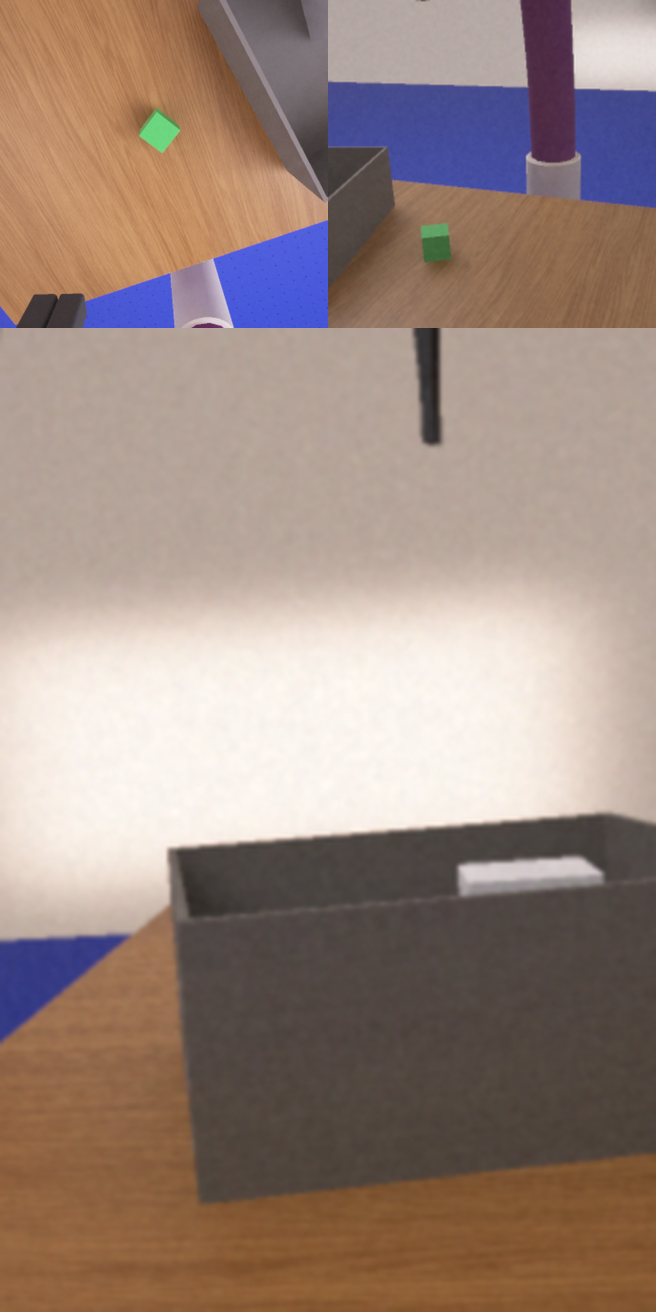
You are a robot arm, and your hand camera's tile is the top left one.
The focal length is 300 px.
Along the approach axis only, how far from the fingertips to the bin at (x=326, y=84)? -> ~284 mm
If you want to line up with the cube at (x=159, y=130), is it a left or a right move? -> right
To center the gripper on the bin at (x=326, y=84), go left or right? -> right
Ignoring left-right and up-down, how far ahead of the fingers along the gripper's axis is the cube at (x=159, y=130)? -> ~253 mm
